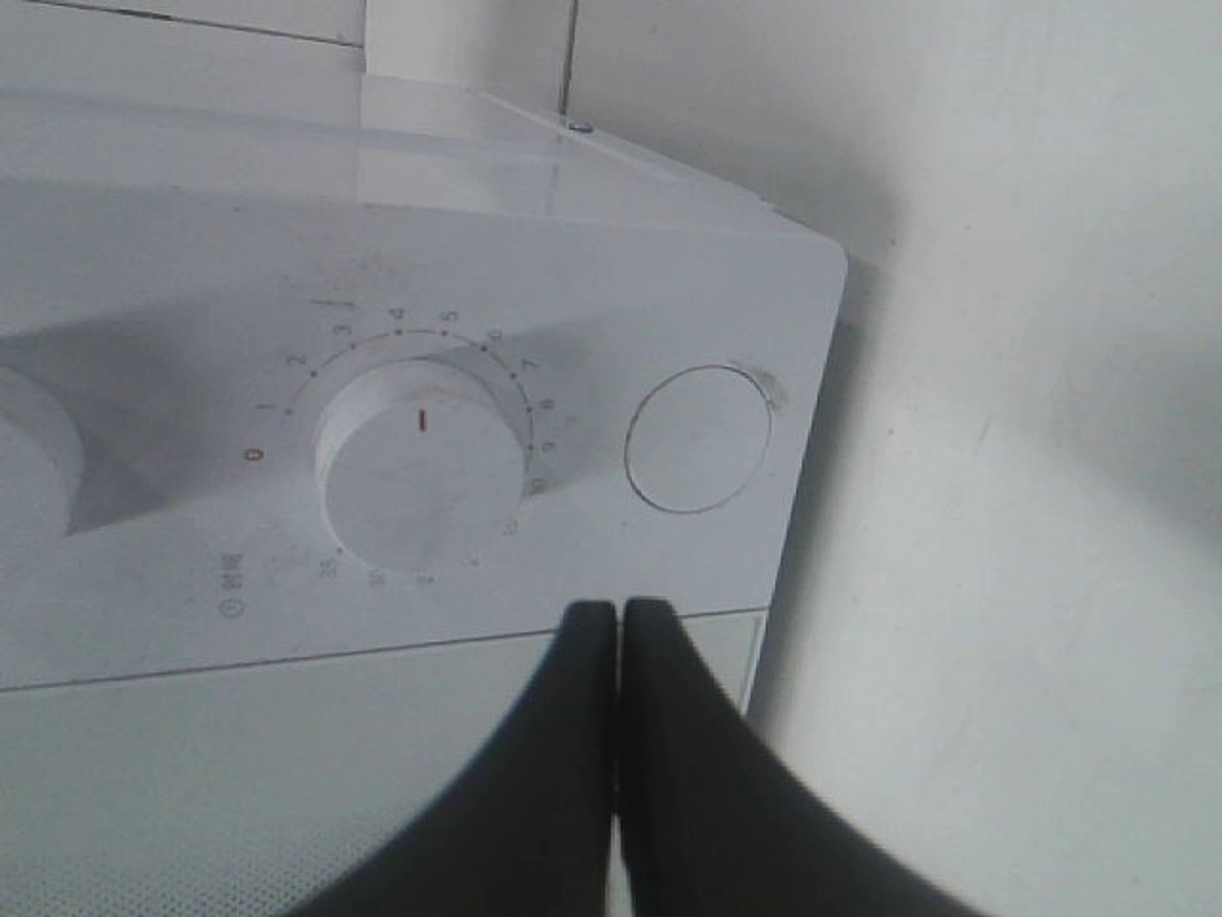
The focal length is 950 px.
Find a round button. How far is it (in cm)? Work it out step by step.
Position in the image: (699, 438)
Endpoints: (650, 503), (746, 375)
Span in the image = √((746 − 650)² + (503 − 375)²) = 160 px
Actual span ≈ 3.5 cm
Distance from the camera = focal length × actual span / span in the image = 950 × 3.5 / 160 = 20.8 cm
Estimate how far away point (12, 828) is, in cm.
18.8
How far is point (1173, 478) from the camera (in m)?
0.155
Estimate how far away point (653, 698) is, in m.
0.092
